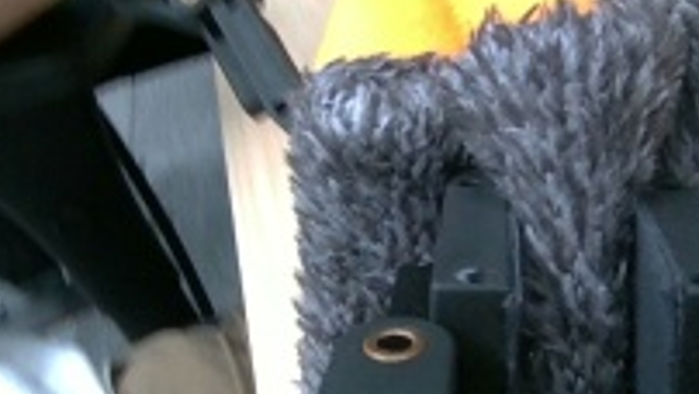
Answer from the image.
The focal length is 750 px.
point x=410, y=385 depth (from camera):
6.4 cm
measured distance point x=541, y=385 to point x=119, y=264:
48.4 cm
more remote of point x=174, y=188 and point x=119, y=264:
point x=174, y=188
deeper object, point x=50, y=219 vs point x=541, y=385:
point x=50, y=219
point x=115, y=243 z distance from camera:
52.8 cm
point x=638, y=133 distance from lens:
8.2 cm
